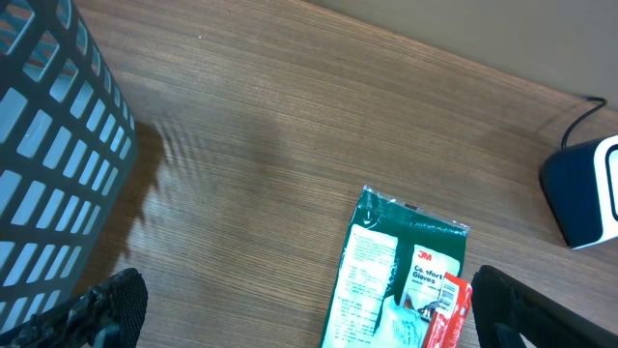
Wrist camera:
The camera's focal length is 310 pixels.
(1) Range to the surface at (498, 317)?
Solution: The depth is 0.078 meters.
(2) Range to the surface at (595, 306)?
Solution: The depth is 0.368 meters.
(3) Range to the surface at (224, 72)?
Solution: The depth is 0.388 meters.
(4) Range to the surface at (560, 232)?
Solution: The depth is 0.391 meters.
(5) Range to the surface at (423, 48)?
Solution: The depth is 0.444 meters.
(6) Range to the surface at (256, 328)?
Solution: The depth is 0.309 meters.
